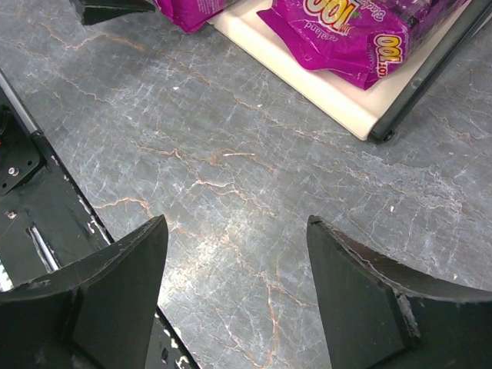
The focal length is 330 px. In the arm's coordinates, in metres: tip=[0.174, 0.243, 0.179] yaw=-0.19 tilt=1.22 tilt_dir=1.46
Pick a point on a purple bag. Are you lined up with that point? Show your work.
Purple bag: pixel (353, 38)
Where the gripper would land if lowered straight down: (278, 261)
Gap right in the picture ~ 0.080 m
Gap up in the picture ~ 0.182 m
Picture right, in the arm's axes = (cos(yaw), sin(yaw)) = (cos(-0.19), sin(-0.19)) = (0.982, -0.189)
Picture up, in the arm's axes = (-sin(yaw), cos(yaw)) = (0.189, 0.982)
Move = gap right * picture right + gap up * picture up = 0.080 * (0.982, -0.189) + 0.182 * (0.189, 0.982) = (0.113, 0.164) m
New position = tip + move = (0.174, 0.243) + (0.113, 0.164) = (0.287, 0.407) m
Distance to move = sqrt(0.113**2 + 0.164**2) = 0.199 m
Lined up (within 0.02 m)? 0.199 >= 0.02, so no
